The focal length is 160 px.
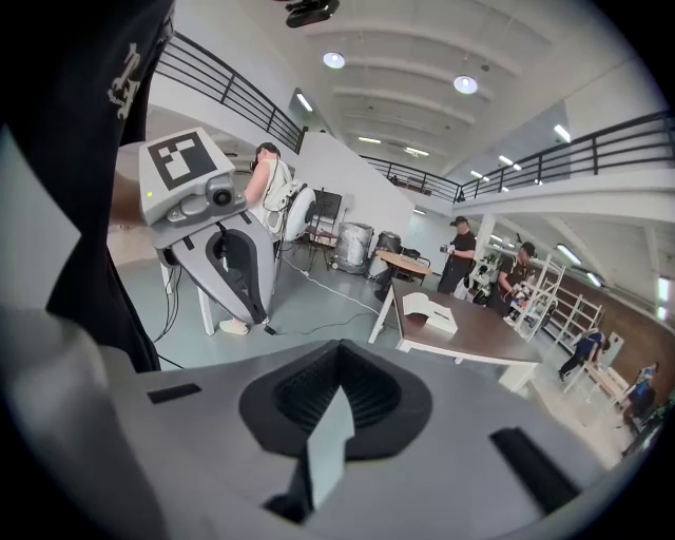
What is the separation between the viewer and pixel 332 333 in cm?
162.1

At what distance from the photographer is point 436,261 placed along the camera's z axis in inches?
255.85

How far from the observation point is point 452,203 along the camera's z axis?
5221 millimetres

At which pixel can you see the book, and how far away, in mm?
[430,311], 863 mm

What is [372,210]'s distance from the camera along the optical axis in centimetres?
449.8

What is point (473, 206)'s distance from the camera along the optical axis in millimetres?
3713

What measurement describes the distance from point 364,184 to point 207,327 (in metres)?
4.791

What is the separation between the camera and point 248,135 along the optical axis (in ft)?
9.049

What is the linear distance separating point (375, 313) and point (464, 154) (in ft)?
24.634

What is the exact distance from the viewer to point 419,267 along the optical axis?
94.11 inches

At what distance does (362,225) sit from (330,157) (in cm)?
277.0

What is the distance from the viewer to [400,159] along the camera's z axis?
7.428 metres

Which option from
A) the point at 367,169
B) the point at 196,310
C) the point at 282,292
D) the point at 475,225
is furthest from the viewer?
the point at 475,225

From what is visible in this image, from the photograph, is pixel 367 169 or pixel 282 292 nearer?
pixel 282 292

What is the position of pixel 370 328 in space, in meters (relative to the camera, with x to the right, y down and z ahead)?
(0.378, 0.802, 1.860)

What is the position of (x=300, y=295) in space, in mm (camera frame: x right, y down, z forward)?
(-556, 449, 2150)

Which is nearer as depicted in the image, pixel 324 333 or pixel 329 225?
pixel 324 333

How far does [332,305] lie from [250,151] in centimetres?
459.7
